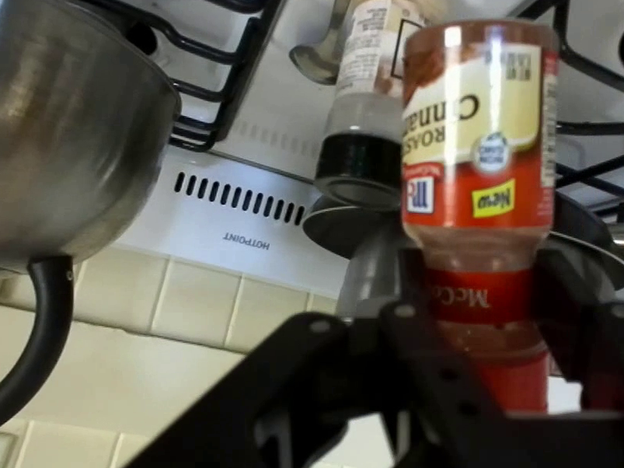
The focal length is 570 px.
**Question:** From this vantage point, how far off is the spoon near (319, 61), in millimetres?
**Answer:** 317 millimetres

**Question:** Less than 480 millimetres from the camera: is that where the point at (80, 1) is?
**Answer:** yes

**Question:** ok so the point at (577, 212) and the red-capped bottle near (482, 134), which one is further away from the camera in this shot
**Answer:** the point at (577, 212)

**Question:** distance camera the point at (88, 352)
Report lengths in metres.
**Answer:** 0.607 metres

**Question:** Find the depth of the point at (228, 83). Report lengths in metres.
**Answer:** 0.401 metres

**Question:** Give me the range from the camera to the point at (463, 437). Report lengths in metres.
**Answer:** 0.079 metres

